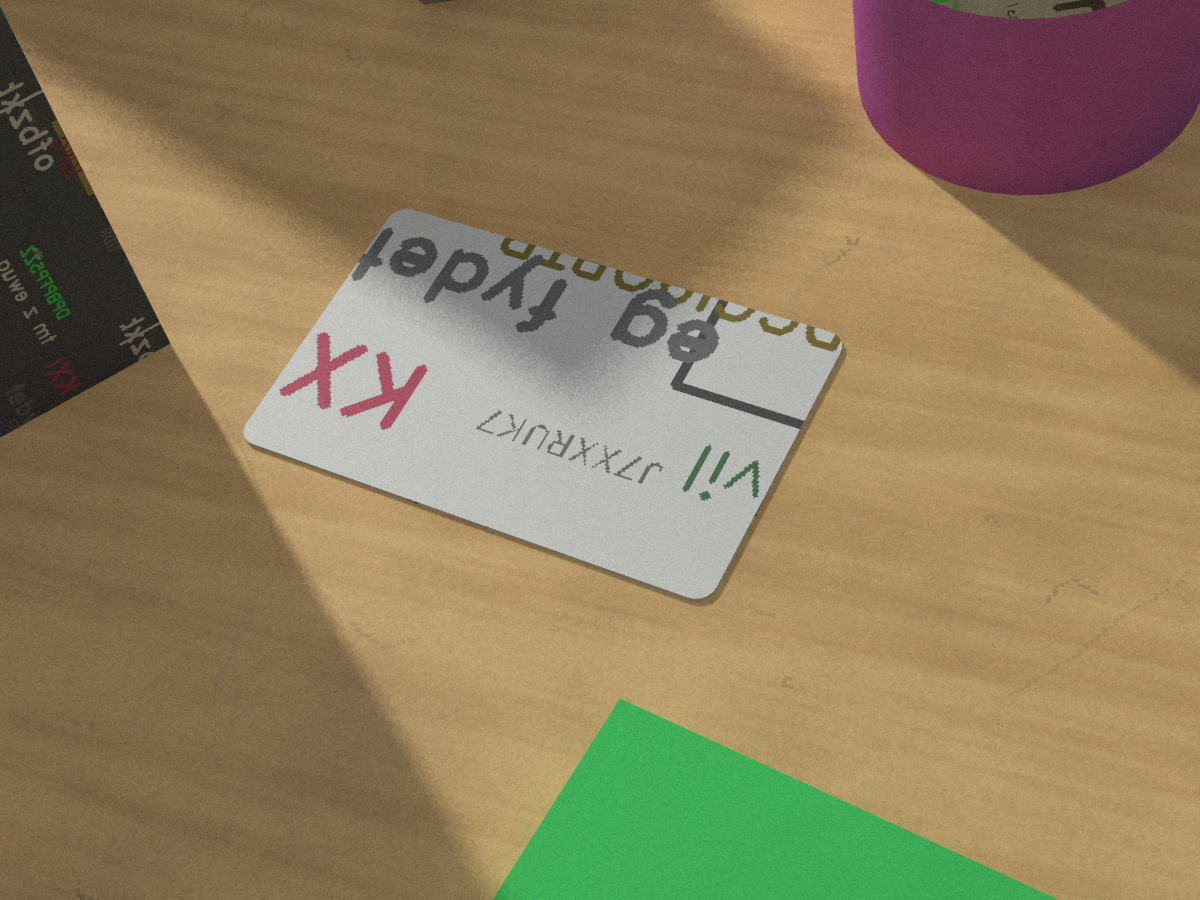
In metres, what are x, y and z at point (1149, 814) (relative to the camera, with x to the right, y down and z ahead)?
(0.075, 0.049, 0.283)

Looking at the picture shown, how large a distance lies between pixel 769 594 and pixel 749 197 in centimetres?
8.0

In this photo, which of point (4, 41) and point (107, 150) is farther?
point (107, 150)

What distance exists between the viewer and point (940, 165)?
1.154 ft

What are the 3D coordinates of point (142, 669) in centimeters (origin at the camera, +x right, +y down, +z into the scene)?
(-7.0, 3.4, 32.1)

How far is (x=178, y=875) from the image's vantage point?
299 mm

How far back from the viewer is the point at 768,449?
0.326 metres

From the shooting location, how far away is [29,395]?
1.141 ft

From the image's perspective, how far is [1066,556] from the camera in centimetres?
30.8

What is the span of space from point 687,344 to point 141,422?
9.2 centimetres

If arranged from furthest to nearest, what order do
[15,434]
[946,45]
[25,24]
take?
[25,24], [15,434], [946,45]

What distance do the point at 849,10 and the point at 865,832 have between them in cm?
16.5

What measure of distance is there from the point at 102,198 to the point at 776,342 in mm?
130

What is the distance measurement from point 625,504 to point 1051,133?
9.2 centimetres

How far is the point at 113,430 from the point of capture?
34.9 cm

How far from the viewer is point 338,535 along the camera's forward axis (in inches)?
12.99

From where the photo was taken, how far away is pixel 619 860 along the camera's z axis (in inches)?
11.27

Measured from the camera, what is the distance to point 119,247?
0.337 meters

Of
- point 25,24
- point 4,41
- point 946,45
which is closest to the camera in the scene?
point 4,41

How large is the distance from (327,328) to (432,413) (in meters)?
0.028

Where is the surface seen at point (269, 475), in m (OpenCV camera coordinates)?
(-0.054, 0.004, 0.339)

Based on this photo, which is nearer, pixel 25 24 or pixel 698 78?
pixel 698 78

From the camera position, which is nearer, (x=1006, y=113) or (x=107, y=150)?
(x=1006, y=113)
